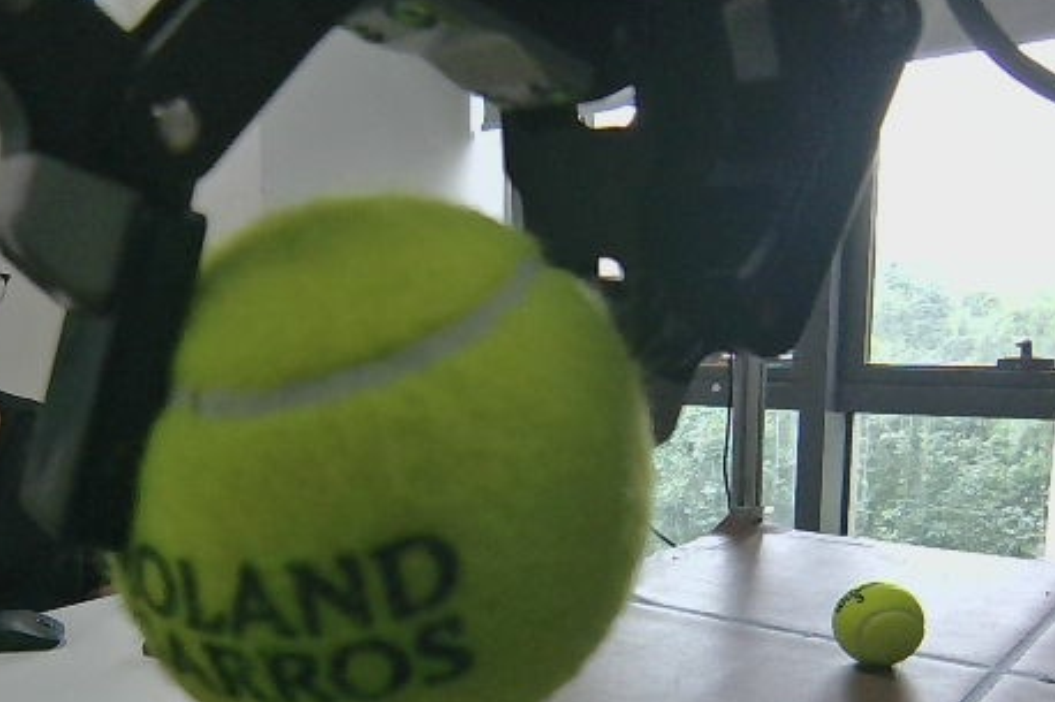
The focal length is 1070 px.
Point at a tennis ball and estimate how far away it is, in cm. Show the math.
Pixel: (392, 516)
Opposite edges: (161, 413), (636, 560)
Size in pixels = √((636 − 161)² + (560 − 413)²) = 497 px
Real size ≈ 6.9 cm
Distance = focal length × real size / size in pixels = 1070 × 6.9 / 497 = 14.9 cm
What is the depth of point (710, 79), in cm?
17.3
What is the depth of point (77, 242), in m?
0.139
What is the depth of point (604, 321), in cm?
15.3
